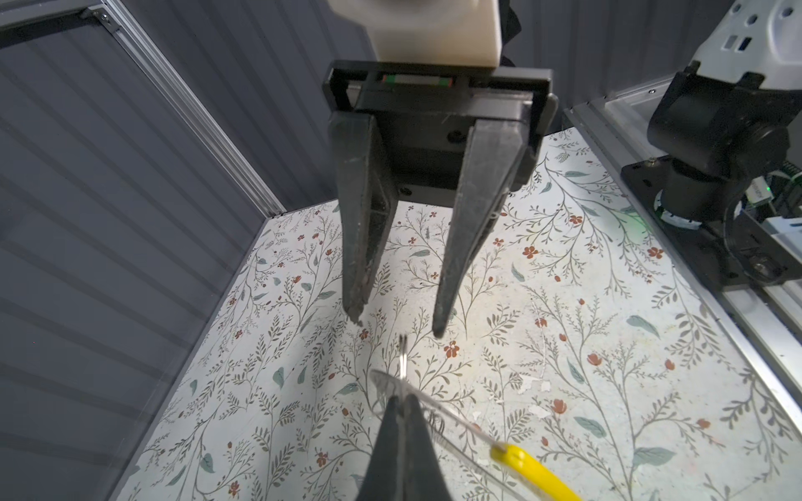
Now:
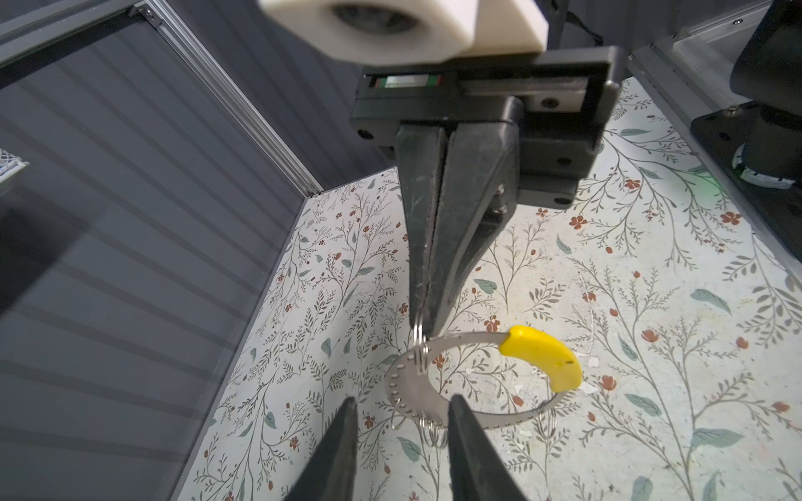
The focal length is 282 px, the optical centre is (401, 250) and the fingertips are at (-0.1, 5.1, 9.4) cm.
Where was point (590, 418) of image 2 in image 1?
[544, 442]
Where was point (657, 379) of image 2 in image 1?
[602, 401]
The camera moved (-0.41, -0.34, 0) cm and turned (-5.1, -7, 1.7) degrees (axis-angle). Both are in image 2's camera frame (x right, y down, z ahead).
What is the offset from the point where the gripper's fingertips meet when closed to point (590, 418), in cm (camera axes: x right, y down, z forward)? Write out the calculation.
In image 1: (544, 442)
Lens distortion: small
Corrected for the turn = (544, 442) rotated by (5.1, 7, -1.7) degrees = (586, 415)
Parallax in x = 586 − 590 = -4 px, too small to triangulate
Depth ≈ 24.6 cm
Right of the camera ≈ 16.6 cm
Down from the camera ≈ 13.7 cm
From the fingertips = (right, down, depth) − fingertips = (16.6, 13.7, 24.6) − (-0.1, 5.1, 9.4) = (16.7, 8.6, 15.2) cm
Between the fingers? no
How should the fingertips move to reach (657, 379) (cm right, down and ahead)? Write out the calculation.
In image 1: (602, 401)
Lens distortion: small
Corrected for the turn = (602, 401) rotated by (5.1, 7, -1.7) degrees = (653, 377)
Parallax in x = 653 − 657 = -4 px, too small to triangulate
Depth ≈ 24.0 cm
Right of the camera ≈ 21.9 cm
Down from the camera ≈ 10.3 cm
From the fingertips = (right, down, depth) − fingertips = (21.9, 10.3, 24.0) − (-0.1, 5.1, 9.4) = (22.0, 5.2, 14.6) cm
Between the fingers? no
